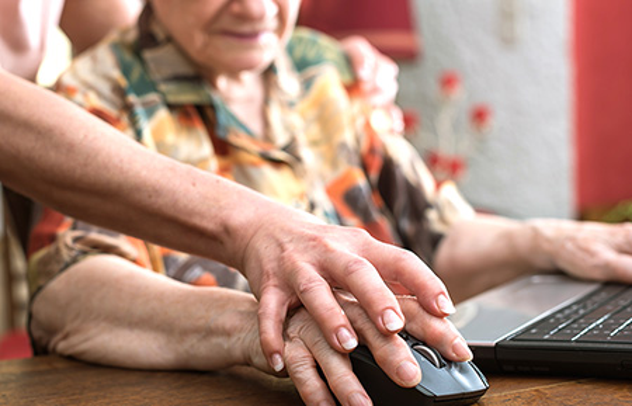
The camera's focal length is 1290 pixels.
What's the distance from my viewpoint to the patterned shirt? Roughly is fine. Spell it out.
one hundred thirty-nine centimetres
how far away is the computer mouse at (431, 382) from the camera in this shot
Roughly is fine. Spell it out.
eighty-four centimetres
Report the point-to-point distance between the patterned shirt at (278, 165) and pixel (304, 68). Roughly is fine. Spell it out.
seventeen centimetres
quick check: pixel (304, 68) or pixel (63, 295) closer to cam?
pixel (63, 295)
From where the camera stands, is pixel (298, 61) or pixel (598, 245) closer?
pixel (598, 245)
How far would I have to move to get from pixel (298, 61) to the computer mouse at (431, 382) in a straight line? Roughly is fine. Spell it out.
seventy-four centimetres
